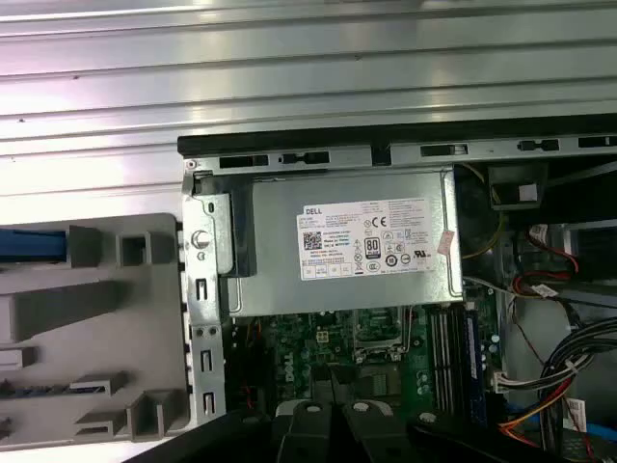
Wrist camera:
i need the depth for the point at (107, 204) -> Roughly 374mm from the viewpoint.
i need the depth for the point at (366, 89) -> Roughly 386mm from the viewpoint.
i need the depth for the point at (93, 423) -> Roughly 337mm from the viewpoint.
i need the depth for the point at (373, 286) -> Roughly 220mm from the viewpoint.
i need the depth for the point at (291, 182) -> Roughly 220mm from the viewpoint.
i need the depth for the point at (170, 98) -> Roughly 381mm from the viewpoint.
